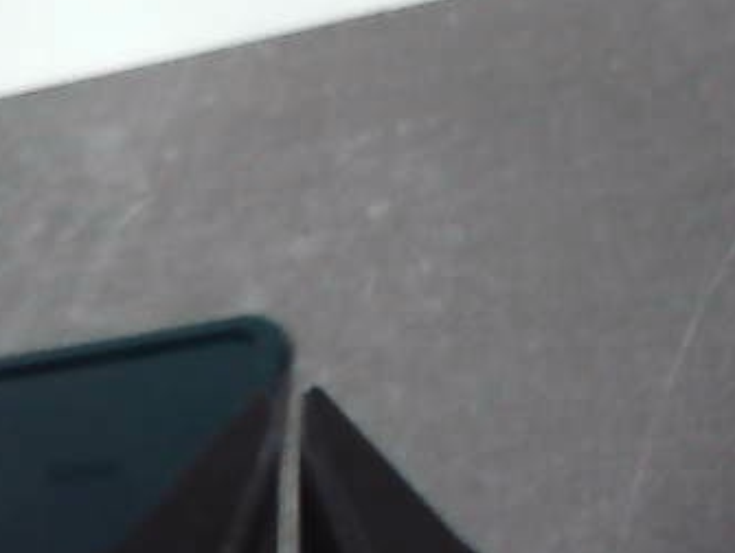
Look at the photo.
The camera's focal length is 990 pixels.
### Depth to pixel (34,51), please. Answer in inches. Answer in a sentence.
Its depth is about 29.8 inches.

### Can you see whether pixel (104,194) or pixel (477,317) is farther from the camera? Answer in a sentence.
That would be pixel (104,194).

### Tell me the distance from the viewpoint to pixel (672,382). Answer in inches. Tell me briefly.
15.2 inches.

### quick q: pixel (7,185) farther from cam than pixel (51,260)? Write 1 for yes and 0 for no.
1

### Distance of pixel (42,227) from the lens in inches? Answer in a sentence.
The camera is 23.1 inches from pixel (42,227).

